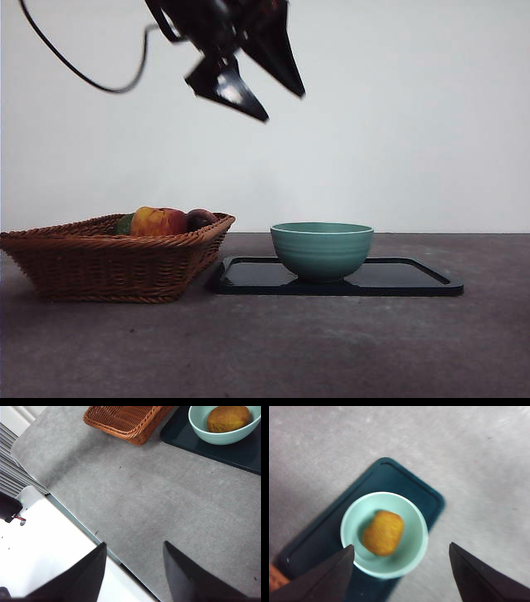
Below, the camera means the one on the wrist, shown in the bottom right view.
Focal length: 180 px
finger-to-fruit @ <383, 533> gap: 154 mm
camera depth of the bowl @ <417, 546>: 275 mm
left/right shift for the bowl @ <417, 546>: Right by 22 mm
